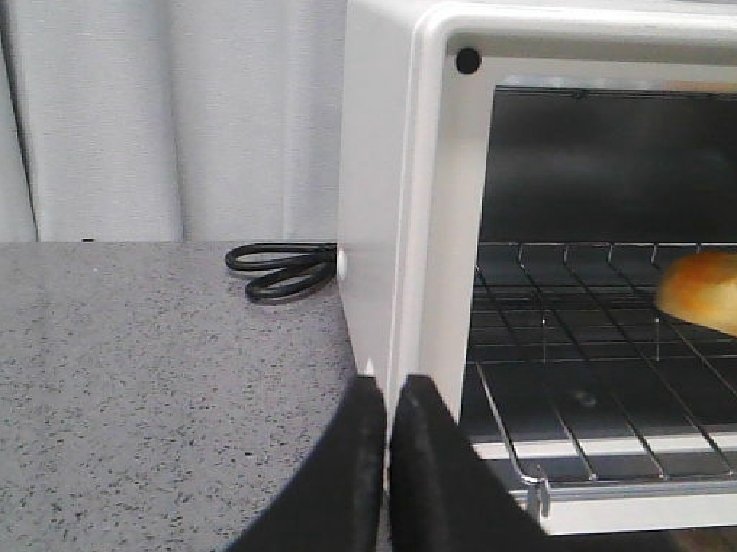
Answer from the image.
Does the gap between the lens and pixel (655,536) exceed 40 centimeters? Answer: no
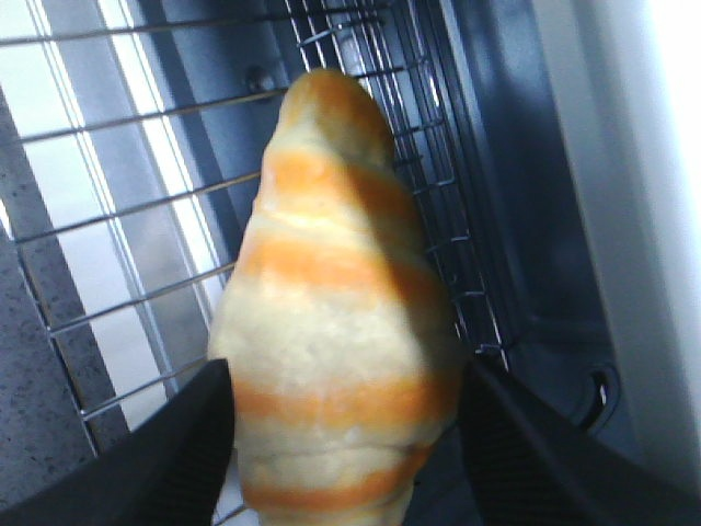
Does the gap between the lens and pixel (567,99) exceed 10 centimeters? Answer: no
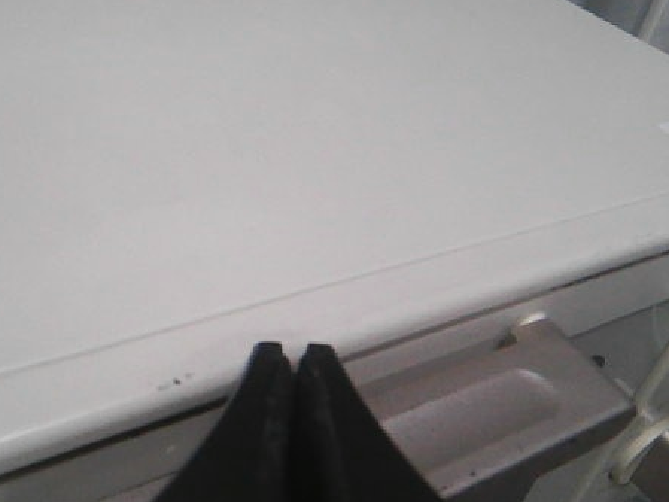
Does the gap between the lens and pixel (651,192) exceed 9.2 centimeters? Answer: yes
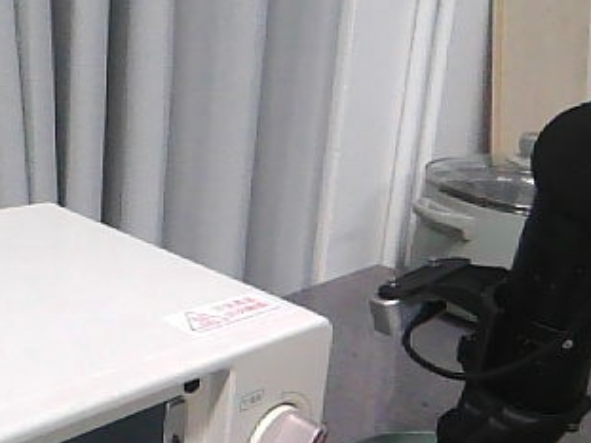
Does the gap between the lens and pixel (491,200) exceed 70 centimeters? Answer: yes
